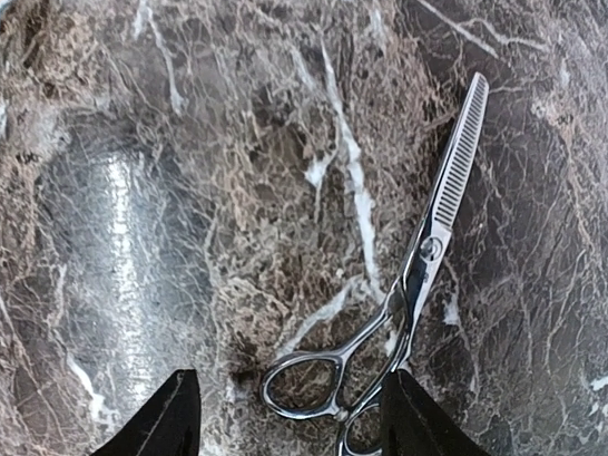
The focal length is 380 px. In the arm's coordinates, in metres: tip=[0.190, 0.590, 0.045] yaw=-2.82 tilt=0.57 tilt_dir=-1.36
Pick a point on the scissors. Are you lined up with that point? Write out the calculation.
Scissors: at (407, 294)
Where the gripper would land: (285, 361)
Offset right in the picture ≈ 0.043 m
Offset up in the picture ≈ 0.022 m
Picture right, in the arm's axes = (cos(yaw), sin(yaw)) = (cos(-2.82), sin(-2.82)) = (-0.949, -0.316)
Picture up, in the arm's axes = (-sin(yaw), cos(yaw)) = (0.316, -0.949)
Move = offset right · picture right + offset up · picture up = 0.043 · (-0.949, -0.316) + 0.022 · (0.316, -0.949) = (-0.034, -0.034) m
Goal = tip + move = (0.190, 0.590) + (-0.034, -0.034) = (0.156, 0.556) m
Length of the move = √((-0.034)² + (-0.034)²) = 0.048 m
Lined up (within 0.02 m)? 0.048 ≥ 0.02, so no
